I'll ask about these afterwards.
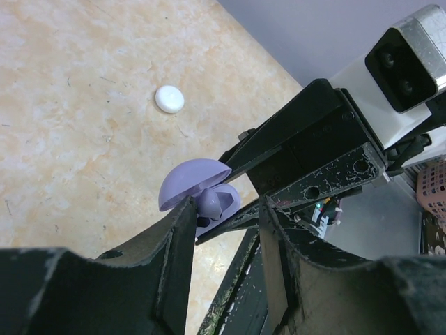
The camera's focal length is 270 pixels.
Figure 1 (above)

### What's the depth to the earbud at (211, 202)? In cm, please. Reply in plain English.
Around 15.3 cm.

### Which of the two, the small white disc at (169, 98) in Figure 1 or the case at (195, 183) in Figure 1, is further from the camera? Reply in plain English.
The small white disc is the farther one.

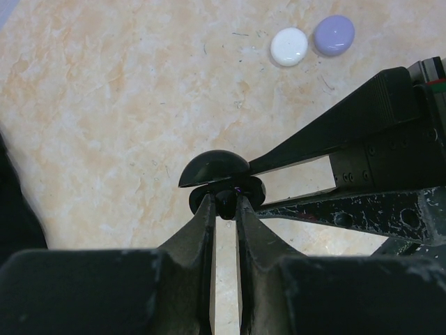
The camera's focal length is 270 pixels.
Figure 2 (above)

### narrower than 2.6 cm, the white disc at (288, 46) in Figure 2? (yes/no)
No.

